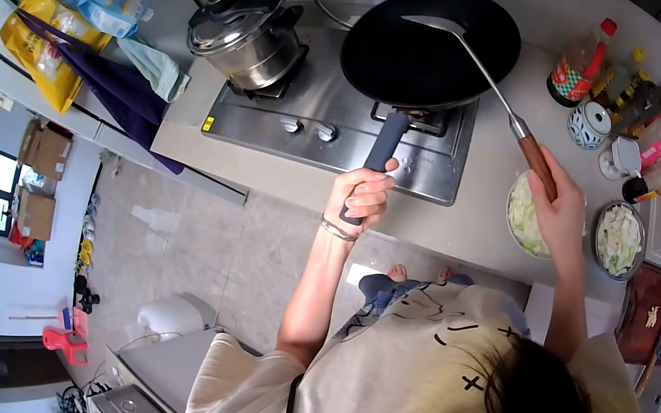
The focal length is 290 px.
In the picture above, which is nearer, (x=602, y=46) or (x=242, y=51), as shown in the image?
(x=602, y=46)

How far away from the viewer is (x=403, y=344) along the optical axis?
244 mm

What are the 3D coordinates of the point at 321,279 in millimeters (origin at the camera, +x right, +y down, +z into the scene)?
(-14, 100, 387)

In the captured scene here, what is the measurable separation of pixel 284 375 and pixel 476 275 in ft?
4.092

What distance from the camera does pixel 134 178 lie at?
6.963 ft

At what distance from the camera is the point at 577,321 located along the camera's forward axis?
23.1 centimetres

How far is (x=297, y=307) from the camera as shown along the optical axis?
387mm

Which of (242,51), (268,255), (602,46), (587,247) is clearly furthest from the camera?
(268,255)

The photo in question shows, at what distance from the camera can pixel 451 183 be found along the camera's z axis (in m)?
0.556

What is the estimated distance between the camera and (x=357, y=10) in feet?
2.348

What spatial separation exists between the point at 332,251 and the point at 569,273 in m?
0.307

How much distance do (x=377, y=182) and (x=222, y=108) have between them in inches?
24.87

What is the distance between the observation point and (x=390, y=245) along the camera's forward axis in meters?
1.434

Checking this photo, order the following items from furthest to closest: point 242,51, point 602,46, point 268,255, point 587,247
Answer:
1. point 268,255
2. point 242,51
3. point 587,247
4. point 602,46

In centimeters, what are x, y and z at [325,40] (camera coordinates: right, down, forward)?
(-3.1, -55.5, 84.7)

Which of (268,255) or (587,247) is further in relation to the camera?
(268,255)

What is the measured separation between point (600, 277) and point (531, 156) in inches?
19.50

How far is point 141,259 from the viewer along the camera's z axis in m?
1.801

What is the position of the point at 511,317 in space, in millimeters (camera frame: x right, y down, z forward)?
(321, 205, 412)

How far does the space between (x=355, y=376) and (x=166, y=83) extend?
100.6cm

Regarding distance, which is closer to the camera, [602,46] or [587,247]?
[602,46]

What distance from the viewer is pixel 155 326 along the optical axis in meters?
1.205

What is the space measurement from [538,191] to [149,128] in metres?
1.056
